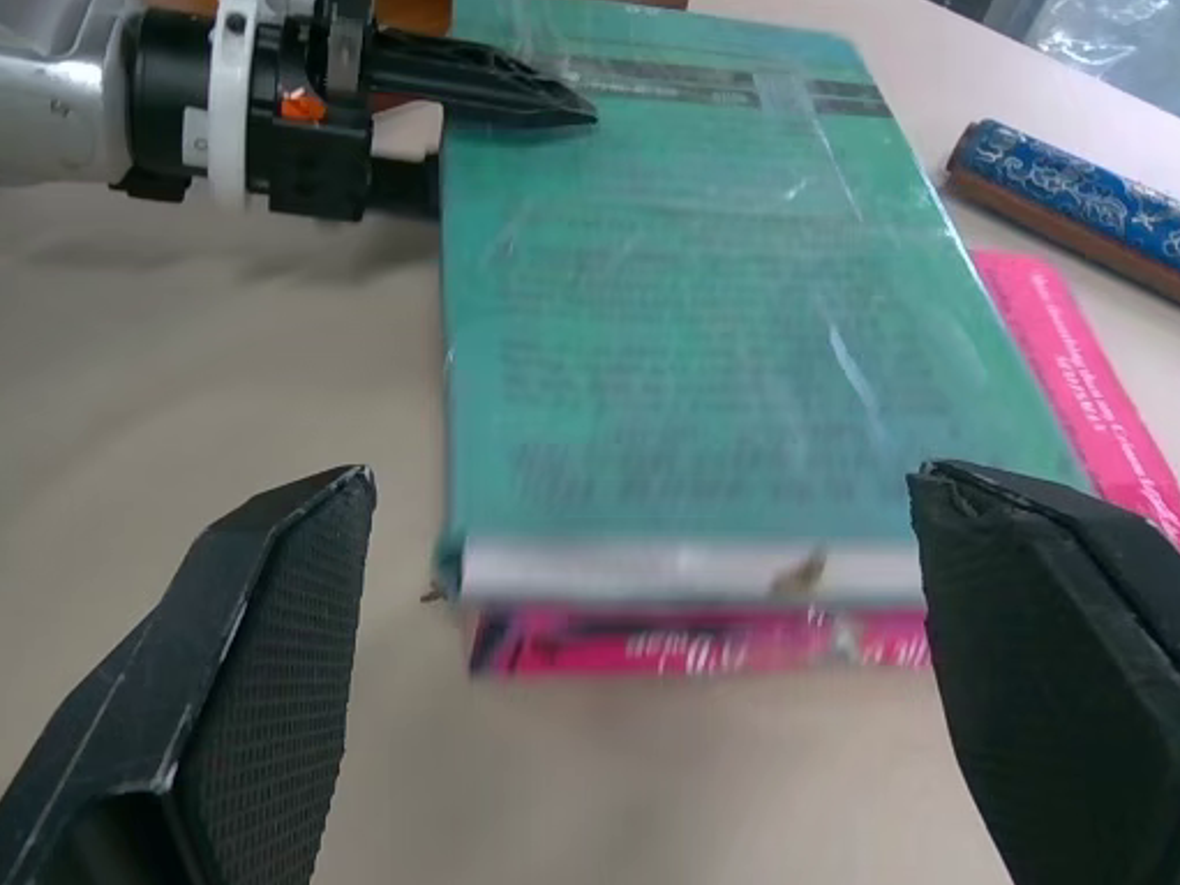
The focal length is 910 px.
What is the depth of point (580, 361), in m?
0.217
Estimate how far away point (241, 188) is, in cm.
25.8
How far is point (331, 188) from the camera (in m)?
0.263
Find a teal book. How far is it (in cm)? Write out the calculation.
Pixel: (723, 324)
Edges: (445, 293), (988, 298)
Apparent size = sqrt((988 - 445)**2 + (298 - 293)**2) = 543 px
True size ~ 14.9 cm
Depth = focal length * true size / apparent size = 910 * 14.9 / 543 = 25.0 cm
